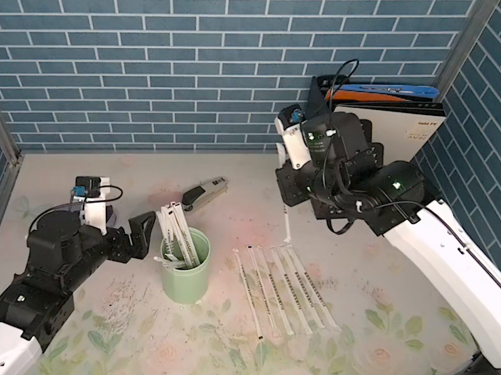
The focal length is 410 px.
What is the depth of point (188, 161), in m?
1.241
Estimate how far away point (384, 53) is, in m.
1.027
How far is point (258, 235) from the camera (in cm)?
105.4
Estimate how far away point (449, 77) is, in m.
1.043
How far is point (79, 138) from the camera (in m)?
1.239
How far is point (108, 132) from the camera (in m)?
1.220
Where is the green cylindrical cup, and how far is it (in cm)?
(188, 285), 87.4 cm
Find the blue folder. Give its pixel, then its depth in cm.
(405, 91), 96.9 cm
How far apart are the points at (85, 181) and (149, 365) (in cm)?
44.9
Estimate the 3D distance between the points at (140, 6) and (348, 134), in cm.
63.0
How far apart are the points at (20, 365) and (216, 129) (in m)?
0.868
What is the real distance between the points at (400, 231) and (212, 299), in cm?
55.6
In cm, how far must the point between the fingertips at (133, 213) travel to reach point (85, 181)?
14.6
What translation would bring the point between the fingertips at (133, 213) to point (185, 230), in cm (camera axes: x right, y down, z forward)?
9.1, 4.3, 12.8
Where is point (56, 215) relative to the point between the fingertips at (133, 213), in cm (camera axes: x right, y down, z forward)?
-8.0, -0.7, -17.7
